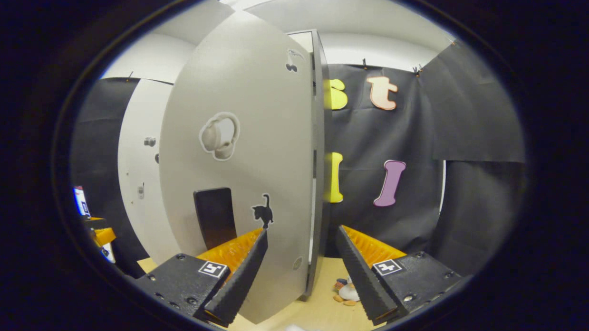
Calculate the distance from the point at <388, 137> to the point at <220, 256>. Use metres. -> Roughly 0.842 metres.
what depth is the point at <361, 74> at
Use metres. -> Its depth is about 0.705 metres.
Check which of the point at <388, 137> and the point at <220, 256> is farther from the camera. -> The point at <388, 137> sits farther back.
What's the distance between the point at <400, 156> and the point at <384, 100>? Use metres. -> About 0.361 metres.
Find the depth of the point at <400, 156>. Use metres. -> Close to 0.659 metres.
